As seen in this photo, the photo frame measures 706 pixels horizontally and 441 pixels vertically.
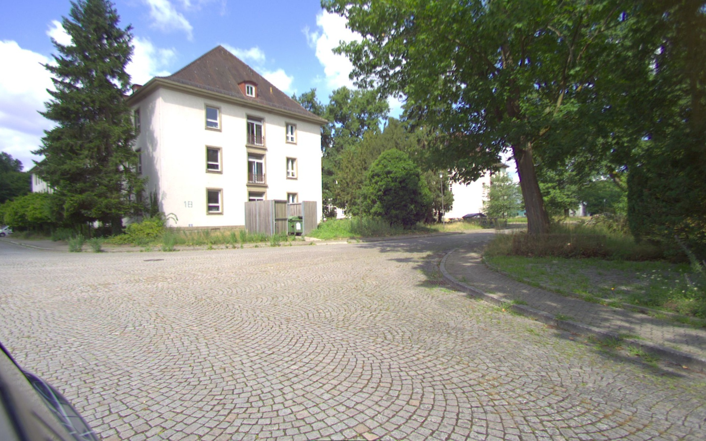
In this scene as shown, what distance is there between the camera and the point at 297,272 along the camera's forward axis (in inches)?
411

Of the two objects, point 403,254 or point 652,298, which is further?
point 403,254

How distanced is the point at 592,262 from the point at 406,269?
4.95 m

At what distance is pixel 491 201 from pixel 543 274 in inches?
2830

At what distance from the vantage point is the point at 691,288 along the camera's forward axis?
574 cm

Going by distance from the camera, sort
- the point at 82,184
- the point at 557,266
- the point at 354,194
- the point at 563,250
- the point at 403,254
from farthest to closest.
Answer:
the point at 354,194
the point at 82,184
the point at 403,254
the point at 563,250
the point at 557,266

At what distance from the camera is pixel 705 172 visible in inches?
364

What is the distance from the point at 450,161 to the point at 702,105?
7188 millimetres

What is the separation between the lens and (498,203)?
215 ft

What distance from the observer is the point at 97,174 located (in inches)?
1020

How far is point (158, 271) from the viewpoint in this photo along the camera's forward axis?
11401 millimetres

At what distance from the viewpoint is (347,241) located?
2328cm

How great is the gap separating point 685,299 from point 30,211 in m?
49.6

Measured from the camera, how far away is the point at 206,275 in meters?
10.1

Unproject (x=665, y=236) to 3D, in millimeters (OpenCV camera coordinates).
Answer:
(8209, 445, 9484)

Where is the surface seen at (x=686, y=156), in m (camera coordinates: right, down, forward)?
(8.69, -1.57, 9.39)

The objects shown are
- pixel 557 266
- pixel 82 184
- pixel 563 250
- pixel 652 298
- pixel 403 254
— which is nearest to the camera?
pixel 652 298

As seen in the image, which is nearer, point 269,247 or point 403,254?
point 403,254

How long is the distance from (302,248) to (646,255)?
47.0 ft

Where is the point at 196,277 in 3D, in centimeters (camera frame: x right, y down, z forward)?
(-401, 150, 972)

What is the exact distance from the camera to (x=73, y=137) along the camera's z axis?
25028 mm

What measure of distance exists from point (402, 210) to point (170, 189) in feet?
60.6
